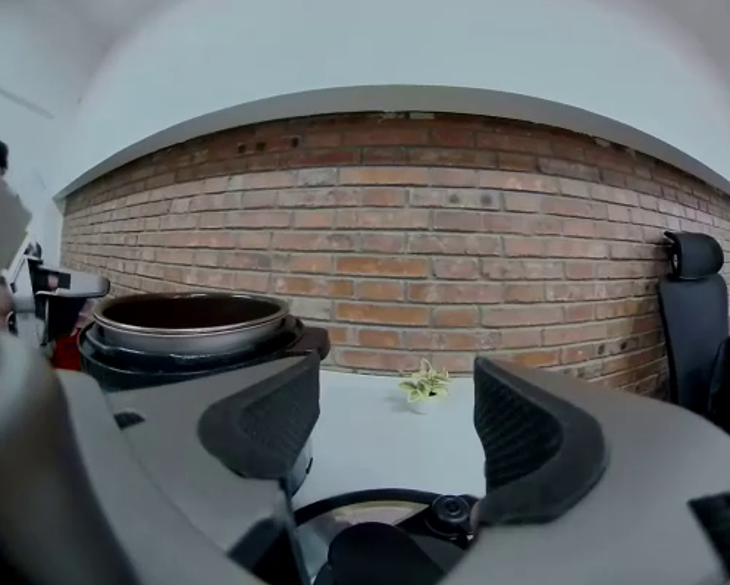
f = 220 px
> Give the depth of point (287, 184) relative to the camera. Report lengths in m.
0.557 meters
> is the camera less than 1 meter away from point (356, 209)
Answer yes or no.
Yes
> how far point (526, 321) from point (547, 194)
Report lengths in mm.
343 millimeters
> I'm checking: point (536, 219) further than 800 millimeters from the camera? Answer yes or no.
No
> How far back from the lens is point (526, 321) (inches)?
18.9 inches
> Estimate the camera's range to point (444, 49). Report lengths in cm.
31.5 centimeters
